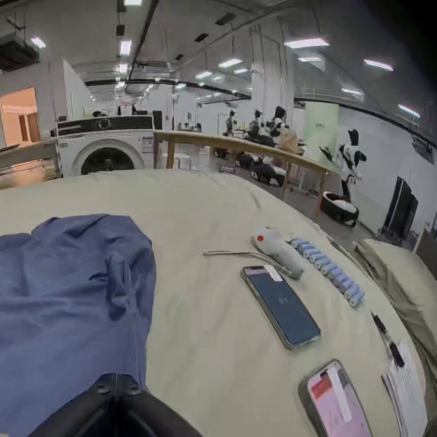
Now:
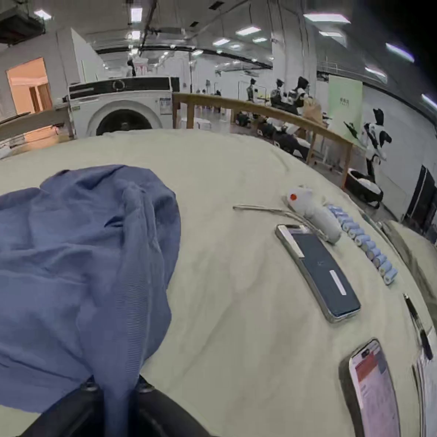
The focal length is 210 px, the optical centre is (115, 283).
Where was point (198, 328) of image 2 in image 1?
[169, 363]
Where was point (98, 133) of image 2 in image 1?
[83, 171]
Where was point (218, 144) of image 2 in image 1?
[194, 186]
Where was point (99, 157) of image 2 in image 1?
[85, 203]
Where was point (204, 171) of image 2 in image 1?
[180, 218]
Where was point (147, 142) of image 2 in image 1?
[129, 187]
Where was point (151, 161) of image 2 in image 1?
[131, 208]
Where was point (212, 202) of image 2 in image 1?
[185, 250]
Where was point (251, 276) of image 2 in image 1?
[216, 317]
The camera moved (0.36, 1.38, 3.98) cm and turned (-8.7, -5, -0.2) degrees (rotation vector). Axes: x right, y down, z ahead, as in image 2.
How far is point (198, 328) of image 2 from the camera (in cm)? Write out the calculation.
Match in image 1: (169, 363)
Lens distortion: too large to triangulate
Depth: about 15.7 cm
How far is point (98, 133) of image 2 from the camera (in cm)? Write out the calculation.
Match in image 1: (83, 171)
Lens distortion: too large to triangulate
Depth: about 106.6 cm
